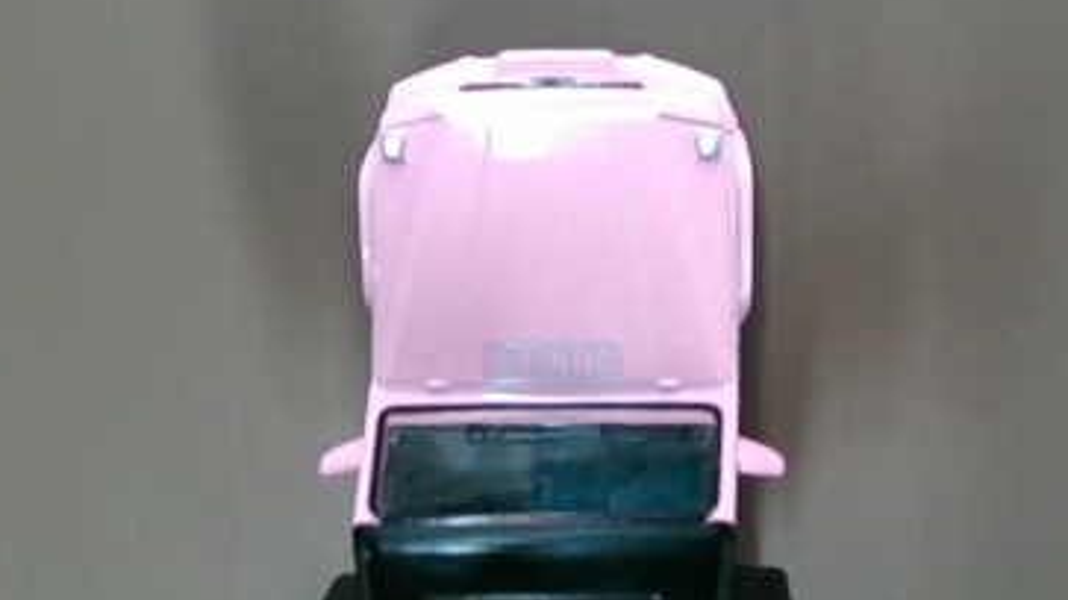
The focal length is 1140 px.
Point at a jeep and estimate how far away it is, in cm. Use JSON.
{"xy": [554, 275], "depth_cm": 12.6}
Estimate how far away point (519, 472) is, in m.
0.124
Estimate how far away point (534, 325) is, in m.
0.126
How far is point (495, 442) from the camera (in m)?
0.125
